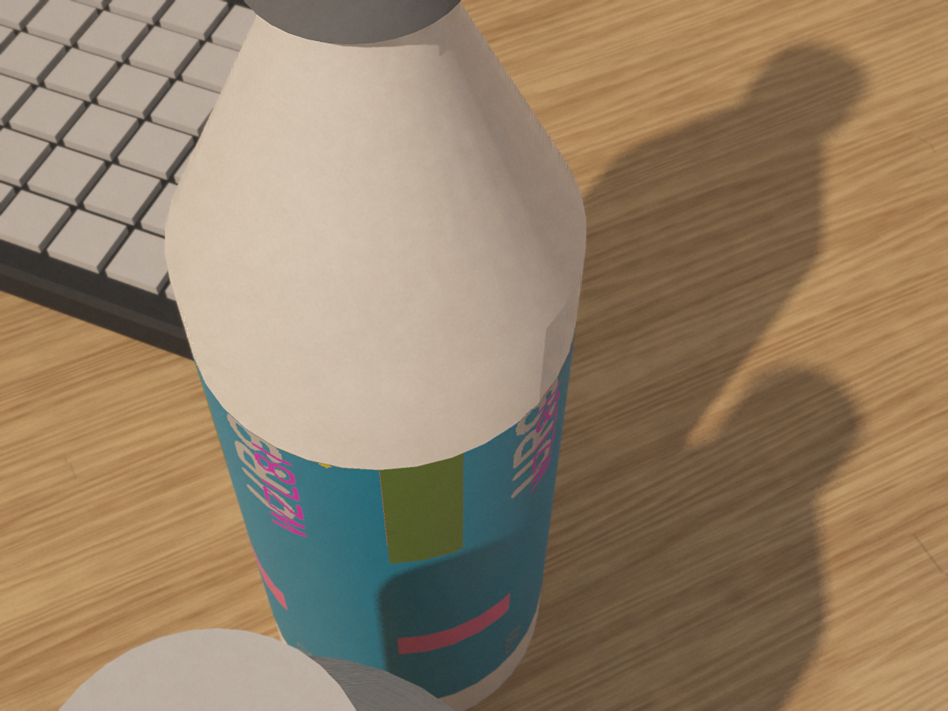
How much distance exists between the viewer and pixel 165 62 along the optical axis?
399 mm

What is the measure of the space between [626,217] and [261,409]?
21.7 cm

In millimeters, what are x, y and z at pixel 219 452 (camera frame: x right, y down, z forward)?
(-68, 26, 340)

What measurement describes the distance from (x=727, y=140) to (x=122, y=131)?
188mm

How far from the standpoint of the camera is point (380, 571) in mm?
228

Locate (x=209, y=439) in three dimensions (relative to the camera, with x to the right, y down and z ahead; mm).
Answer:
(-71, 23, 342)

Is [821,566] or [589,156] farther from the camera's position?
[589,156]

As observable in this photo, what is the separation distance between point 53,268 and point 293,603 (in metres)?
0.148

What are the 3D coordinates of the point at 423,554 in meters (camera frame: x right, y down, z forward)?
(-0.009, 0.035, 0.223)

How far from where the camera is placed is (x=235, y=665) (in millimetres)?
114

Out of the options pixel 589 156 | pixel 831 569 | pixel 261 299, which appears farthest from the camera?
pixel 589 156

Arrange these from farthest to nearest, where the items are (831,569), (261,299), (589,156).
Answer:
(589,156) → (831,569) → (261,299)

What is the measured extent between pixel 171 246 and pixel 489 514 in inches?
2.84

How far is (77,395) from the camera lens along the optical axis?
13.75 inches

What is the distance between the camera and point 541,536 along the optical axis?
0.259 meters

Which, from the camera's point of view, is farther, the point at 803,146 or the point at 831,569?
the point at 803,146

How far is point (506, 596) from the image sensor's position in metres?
0.260

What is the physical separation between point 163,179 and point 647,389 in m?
0.155

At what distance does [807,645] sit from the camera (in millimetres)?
311

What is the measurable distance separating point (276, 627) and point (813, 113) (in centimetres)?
23.8

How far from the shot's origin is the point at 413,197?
0.543 ft

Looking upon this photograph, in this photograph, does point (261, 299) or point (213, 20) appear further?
point (213, 20)

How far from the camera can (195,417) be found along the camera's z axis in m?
0.346
